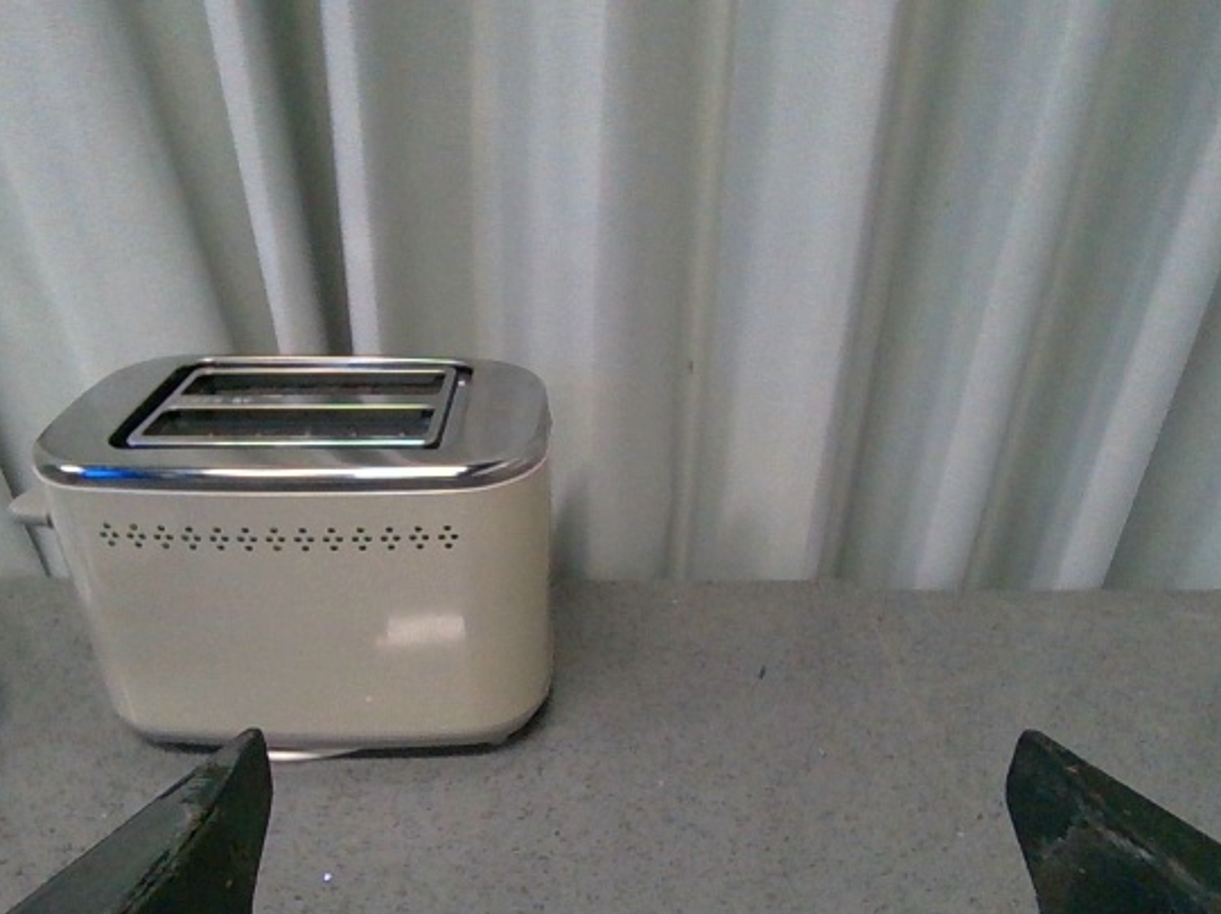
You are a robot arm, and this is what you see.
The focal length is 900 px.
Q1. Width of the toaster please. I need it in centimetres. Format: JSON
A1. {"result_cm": 23.4}

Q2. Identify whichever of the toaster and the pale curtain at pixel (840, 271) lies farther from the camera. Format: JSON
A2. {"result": "pale curtain"}

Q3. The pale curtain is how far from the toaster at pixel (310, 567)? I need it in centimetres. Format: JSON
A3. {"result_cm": 35.5}

